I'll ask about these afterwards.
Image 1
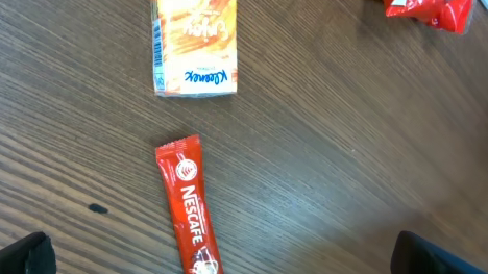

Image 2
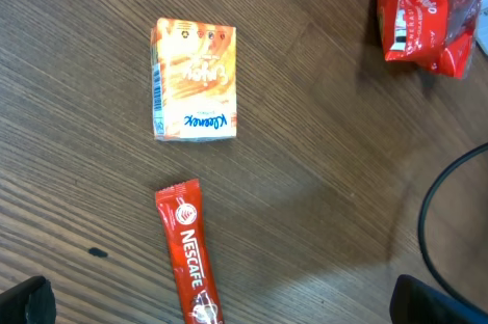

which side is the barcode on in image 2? Left
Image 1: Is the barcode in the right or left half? Left
